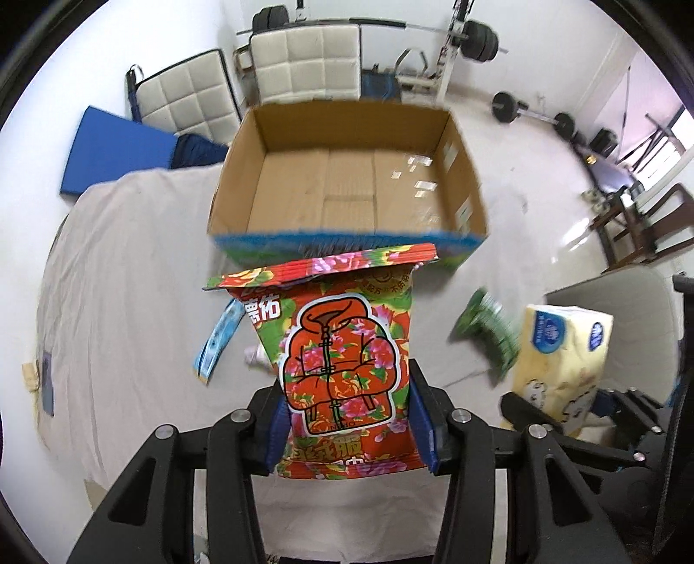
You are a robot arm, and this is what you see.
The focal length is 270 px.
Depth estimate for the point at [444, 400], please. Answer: 3.4 in.
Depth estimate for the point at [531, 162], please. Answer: 52.4 in.
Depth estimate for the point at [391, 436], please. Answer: 3.9 in.
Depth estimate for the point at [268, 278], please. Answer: 3.7 in.
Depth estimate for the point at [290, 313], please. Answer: 3.9 in.
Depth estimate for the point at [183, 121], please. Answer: 26.0 in.
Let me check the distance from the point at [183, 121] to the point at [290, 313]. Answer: 39.8 in.
